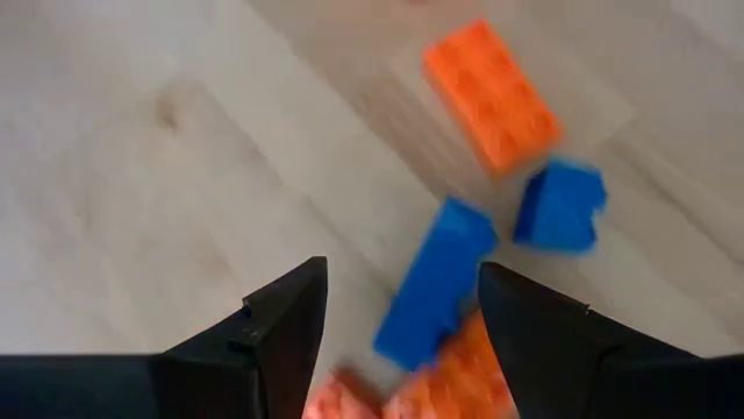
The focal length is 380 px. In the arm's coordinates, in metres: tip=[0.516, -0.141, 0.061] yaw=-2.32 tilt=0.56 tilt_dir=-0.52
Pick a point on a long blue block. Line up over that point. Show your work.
Long blue block: at (433, 283)
Going straight down, the gripper lands at: (414, 280)
Error right in the picture ≈ 0.006 m
Error up in the picture ≈ -0.001 m
Picture right, in the arm's axes = (cos(yaw), sin(yaw)) = (cos(-2.32), sin(-2.32)) = (-0.681, -0.732)
Picture up, in the arm's axes = (-sin(yaw), cos(yaw)) = (0.732, -0.681)
Move = error right × picture right + error up × picture up = 0.006 × (-0.681, -0.732) + (-0.001) × (0.732, -0.681) = (-0.005, -0.004) m
New position = tip + move = (0.516, -0.141) + (-0.005, -0.004) = (0.511, -0.145) m
Distance to move = √((-0.005)² + (-0.004)²) = 0.006 m
Lined up already (within 0.02 m)? 0.006 < 0.02, so yes
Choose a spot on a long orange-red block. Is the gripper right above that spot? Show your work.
Long orange-red block: at (491, 94)
Going straight down, the gripper lands at: (414, 280)
Error right in the picture ≈ 0.033 m
Error up in the picture ≈ 0.076 m
Picture right, in the arm's axes = (cos(yaw), sin(yaw)) = (cos(-2.32), sin(-2.32)) = (-0.681, -0.732)
Picture up, in the arm's axes = (-sin(yaw), cos(yaw)) = (0.732, -0.681)
Move = error right × picture right + error up × picture up = 0.033 × (-0.681, -0.732) + 0.076 × (0.732, -0.681) = (0.033, -0.076) m
New position = tip + move = (0.516, -0.141) + (0.033, -0.076) = (0.549, -0.217) m
Distance to move = √(0.033² + (-0.076)²) = 0.083 m
Lined up (within 0.02 m)? 0.083 ≥ 0.02, so no
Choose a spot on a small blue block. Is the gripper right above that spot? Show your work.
Small blue block: at (562, 208)
Going straight down, the gripper lands at: (414, 280)
Error right in the picture ≈ 0.053 m
Error up in the picture ≈ 0.025 m
Picture right, in the arm's axes = (cos(yaw), sin(yaw)) = (cos(-2.32), sin(-2.32)) = (-0.681, -0.732)
Picture up, in the arm's axes = (-sin(yaw), cos(yaw)) = (0.732, -0.681)
Move = error right × picture right + error up × picture up = 0.053 × (-0.681, -0.732) + 0.025 × (0.732, -0.681) = (-0.018, -0.056) m
New position = tip + move = (0.516, -0.141) + (-0.018, -0.056) = (0.498, -0.197) m
Distance to move = √((-0.018)² + (-0.056)²) = 0.059 m
Lined up (within 0.02 m)? 0.059 ≥ 0.02, so no
